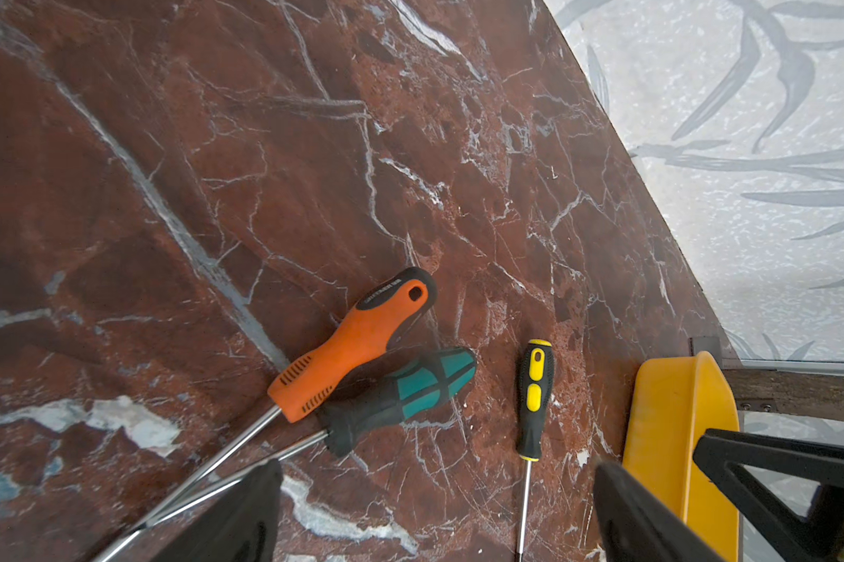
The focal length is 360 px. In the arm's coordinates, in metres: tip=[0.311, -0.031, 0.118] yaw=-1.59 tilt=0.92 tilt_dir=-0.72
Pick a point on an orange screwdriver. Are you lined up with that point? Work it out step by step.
Orange screwdriver: pixel (352, 345)
Spot straight below the gripper: (296, 423)
Offset right in the image ≈ 0.017 m
Offset up in the image ≈ 0.035 m
Image right, in the arm's axes = (cos(yaw), sin(yaw)) = (cos(-1.59), sin(-1.59)) = (-0.019, -1.000)
Image up, in the arm's axes = (-sin(yaw), cos(yaw)) = (1.000, -0.019)
Move = offset right × image right + offset up × image up = 0.017 × (-0.019, -1.000) + 0.035 × (1.000, -0.019) = (0.035, -0.018) m
New position = tip + move = (0.311, -0.031) + (0.035, -0.018) = (0.346, -0.049) m
Length of the move = √(0.035² + (-0.018)²) = 0.039 m
Lined up (within 0.02 m)? 0.039 ≥ 0.02, so no
